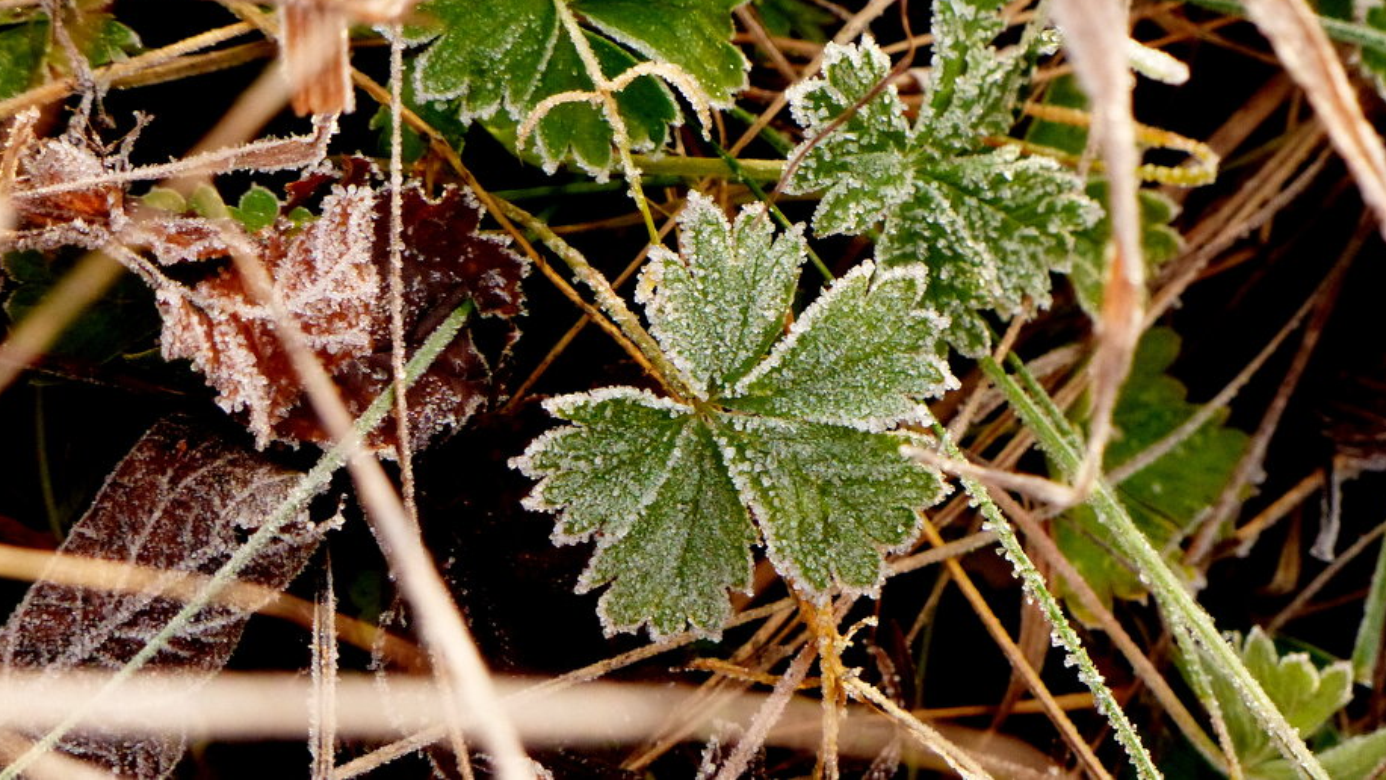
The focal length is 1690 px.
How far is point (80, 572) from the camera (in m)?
0.133
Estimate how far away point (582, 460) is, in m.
0.134
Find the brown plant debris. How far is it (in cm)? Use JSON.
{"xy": [303, 284], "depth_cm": 13.3}
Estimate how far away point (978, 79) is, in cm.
14.2
